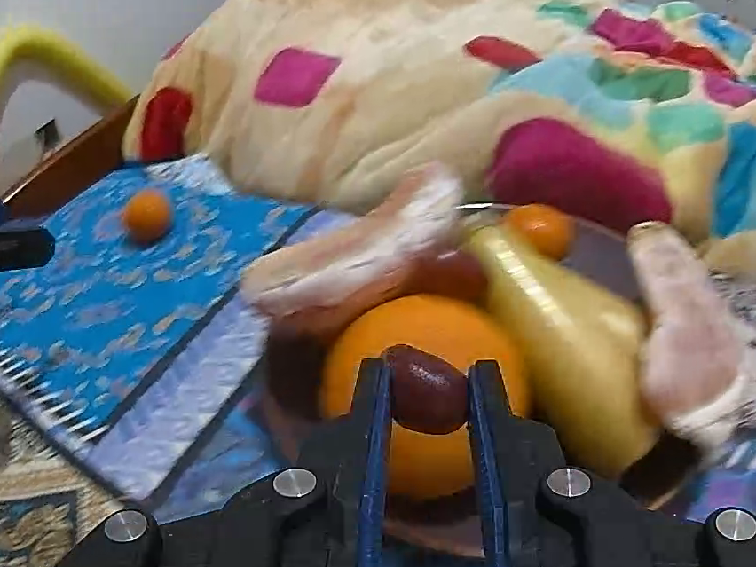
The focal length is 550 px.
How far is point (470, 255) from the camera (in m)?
0.19
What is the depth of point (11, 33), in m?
0.93
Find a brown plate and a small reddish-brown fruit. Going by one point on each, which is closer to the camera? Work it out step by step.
Brown plate: pixel (603, 253), depth ≈ 27.3 cm
Small reddish-brown fruit: pixel (429, 390), depth ≈ 11.1 cm
Comparison: 11.1 < 27.3
Closer to the camera: small reddish-brown fruit
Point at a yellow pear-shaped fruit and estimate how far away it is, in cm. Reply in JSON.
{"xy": [555, 333], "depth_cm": 17.6}
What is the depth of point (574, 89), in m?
0.49
